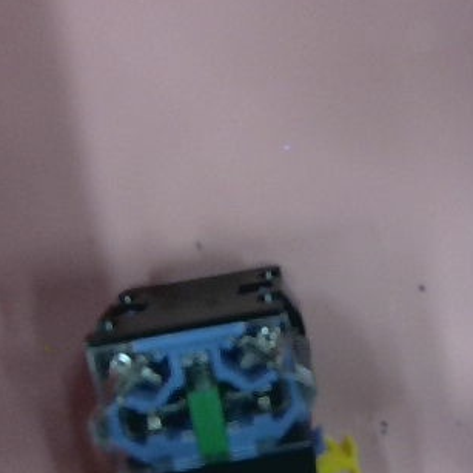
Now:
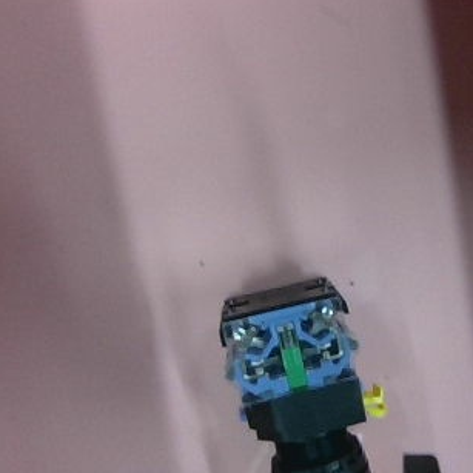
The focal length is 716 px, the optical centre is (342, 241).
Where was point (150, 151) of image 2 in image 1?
[114, 70]
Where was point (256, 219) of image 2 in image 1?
[274, 186]
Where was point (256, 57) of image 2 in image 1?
out of view
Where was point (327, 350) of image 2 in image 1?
moved
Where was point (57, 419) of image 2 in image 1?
out of view
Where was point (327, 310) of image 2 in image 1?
moved
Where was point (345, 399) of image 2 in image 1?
moved
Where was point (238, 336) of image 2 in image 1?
moved
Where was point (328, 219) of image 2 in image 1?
[384, 193]
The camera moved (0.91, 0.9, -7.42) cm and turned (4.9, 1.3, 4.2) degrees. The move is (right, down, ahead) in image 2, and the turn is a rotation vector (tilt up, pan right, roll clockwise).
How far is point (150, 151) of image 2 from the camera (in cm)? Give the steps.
Match in image 1: (114, 70)
Lens distortion: small
With the camera's turn undone = (114, 70) rotated by (-4.9, -1.3, -4.2) degrees = (90, 150)
Shift in x = 90 - 150 = -60 px
Pixels from centre = 90 - 342 = -252 px
Depth = (focal length * move right - pixels from centre * move ahead) / shift = (716 * 0.91 - (-252) * (-7.42)) / (-60) = (651.56 - 1869.84) / (-60) = -1218.28 / (-60) = 20.3 cm
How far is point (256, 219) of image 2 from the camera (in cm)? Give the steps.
Match in image 1: (274, 186)
Lens distortion: small
With the camera's turn undone = (274, 186) rotated by (-4.9, -1.3, -4.2) degrees = (256, 253)
Shift in y = 253 - 219 = 34 px
Pixels from centre = 253 - 241 = 12 px
Depth = (focal length * move down - pixels from centre * move ahead) / shift = (716 * 0.9 - 12 * (-7.42)) / 34 = (644.4 - (-89.04)) / 34 = 733.44 / 34 = 21.6 cm
